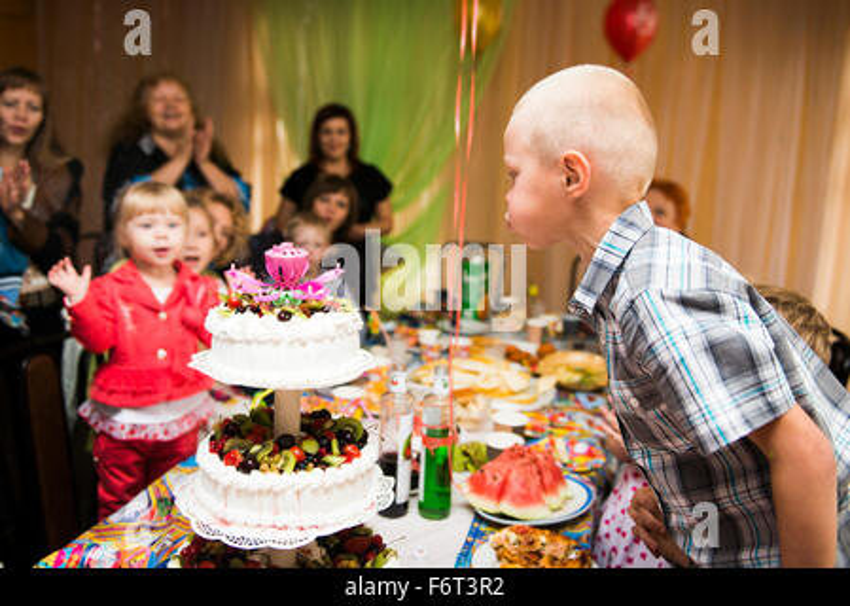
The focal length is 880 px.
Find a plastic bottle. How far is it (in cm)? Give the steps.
Pixel: (436, 453)
Edge pixels: (434, 517), (438, 372)
Apparent size = sqrt((438 - 434)^2 + (517 - 372)^2) = 145 px
Real size: about 24.3 cm
Depth = focal length * real size / apparent size = 880 * 24.3 / 145 = 147.5 cm
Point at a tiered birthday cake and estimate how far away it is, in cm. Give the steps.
Pixel: (288, 447)
Edge pixels: (281, 546), (288, 243)
Apparent size = sqrt((288 - 281)^2 + (546 - 243)^2) = 303 px
Real size: about 40.6 cm
Depth = focal length * real size / apparent size = 880 * 40.6 / 303 = 117.9 cm
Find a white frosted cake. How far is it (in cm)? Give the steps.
Pixel: (284, 493)
Edge pixels: (194, 497), (377, 489)
Apparent size = sqrt((377 - 194)^2 + (497 - 489)^2) = 183 px
Real size: about 24.2 cm
Depth = focal length * real size / apparent size = 880 * 24.2 / 183 = 116.4 cm
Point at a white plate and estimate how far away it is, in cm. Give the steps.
Pixel: (557, 516)
Edge pixels: (483, 517), (595, 495)
Apparent size = sqrt((595 - 483)^2 + (517 - 495)^2) = 114 px
Real size: about 20.3 cm
Depth = focal length * real size / apparent size = 880 * 20.3 / 114 = 156.7 cm
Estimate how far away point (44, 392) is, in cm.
184.6
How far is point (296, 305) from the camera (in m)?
1.22
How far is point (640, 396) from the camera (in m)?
1.04
